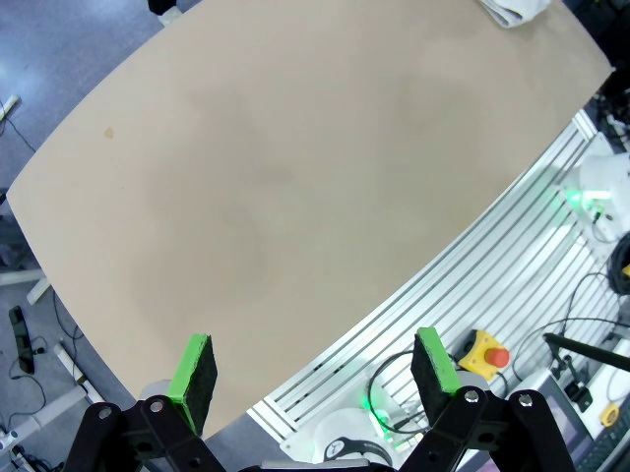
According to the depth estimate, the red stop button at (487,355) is 59.9 cm from the camera.
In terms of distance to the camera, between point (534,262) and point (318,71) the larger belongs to point (534,262).
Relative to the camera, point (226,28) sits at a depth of 51.8 cm.
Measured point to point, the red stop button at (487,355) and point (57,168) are 85.9 cm apart.
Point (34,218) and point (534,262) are 100.3 cm apart.
